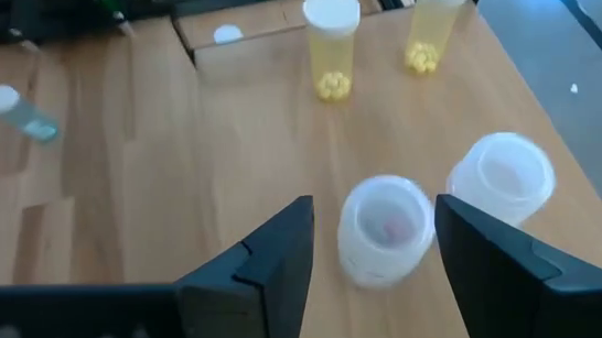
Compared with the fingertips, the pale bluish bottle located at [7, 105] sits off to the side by 306 mm left.
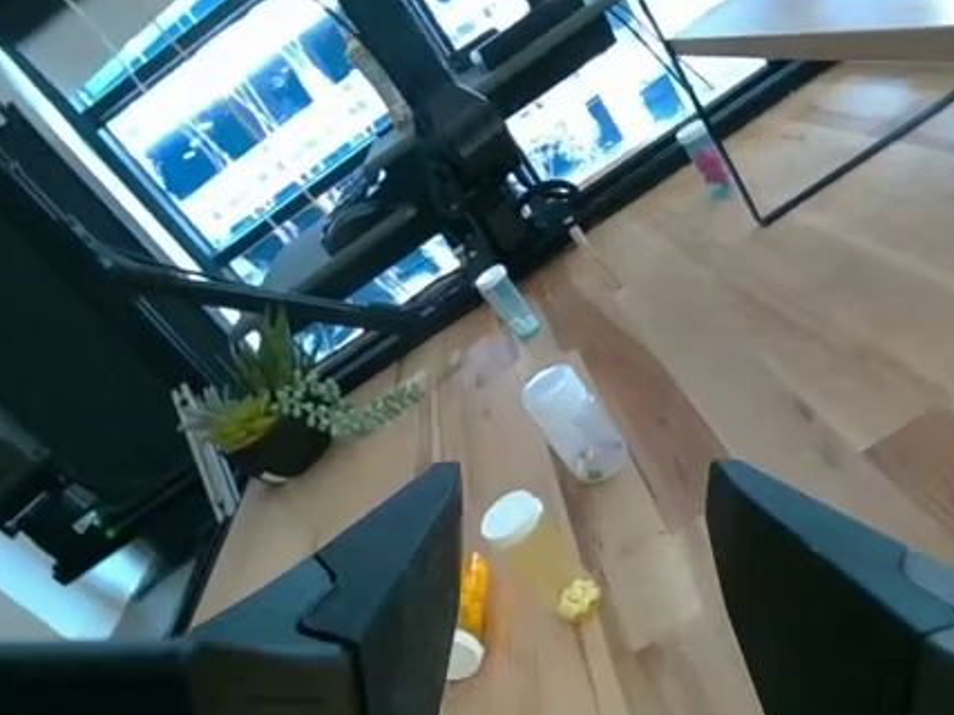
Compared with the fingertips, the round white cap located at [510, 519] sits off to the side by 19 mm left.
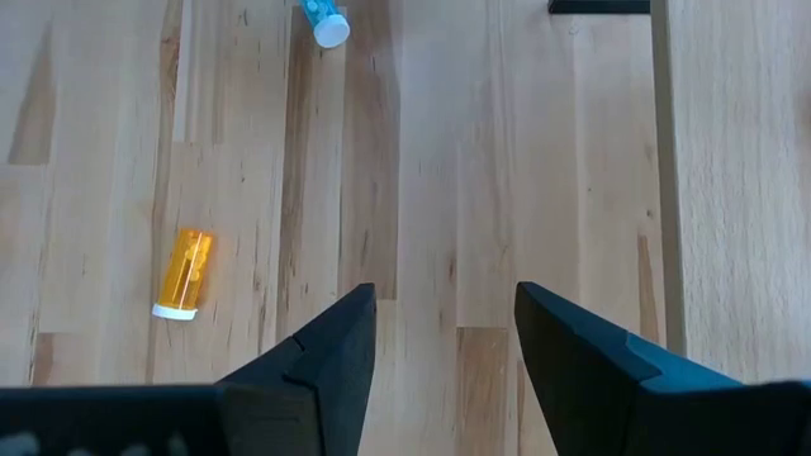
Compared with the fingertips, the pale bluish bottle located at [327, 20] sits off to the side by 75 mm left.
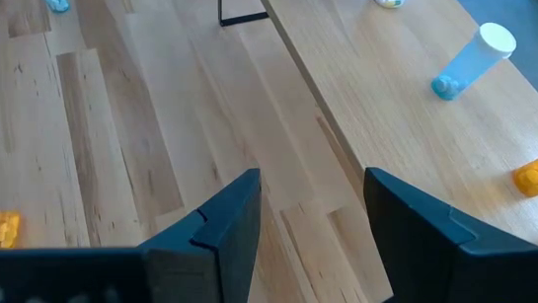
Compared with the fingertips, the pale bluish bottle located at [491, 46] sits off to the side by 123 mm right.
